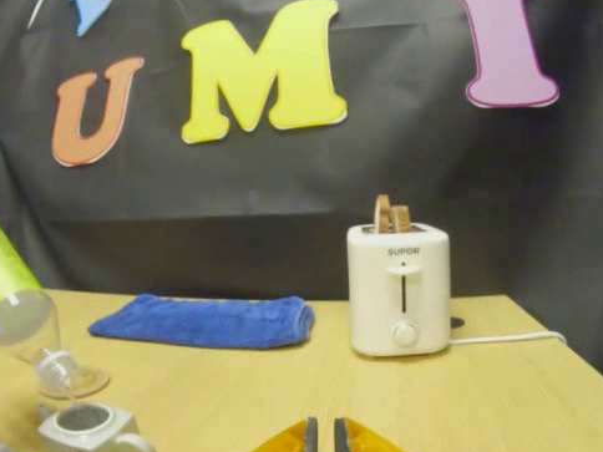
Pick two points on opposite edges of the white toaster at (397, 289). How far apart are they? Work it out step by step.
Actual size ~ 12.1 cm
Edge pixels: (349, 291), (450, 288)
Apparent size = sqrt((450 - 349)**2 + (291 - 288)**2) = 101 px
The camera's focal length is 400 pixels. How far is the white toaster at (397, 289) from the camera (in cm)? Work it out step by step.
Depth = focal length * actual size / apparent size = 400 * 12.1 / 101 = 47.9 cm
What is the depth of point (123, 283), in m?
0.836
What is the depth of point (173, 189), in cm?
76.8
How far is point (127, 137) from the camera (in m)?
0.797
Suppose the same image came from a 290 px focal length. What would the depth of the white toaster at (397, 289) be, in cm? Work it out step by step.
Depth = focal length * actual size / apparent size = 290 * 12.1 / 101 = 34.7 cm
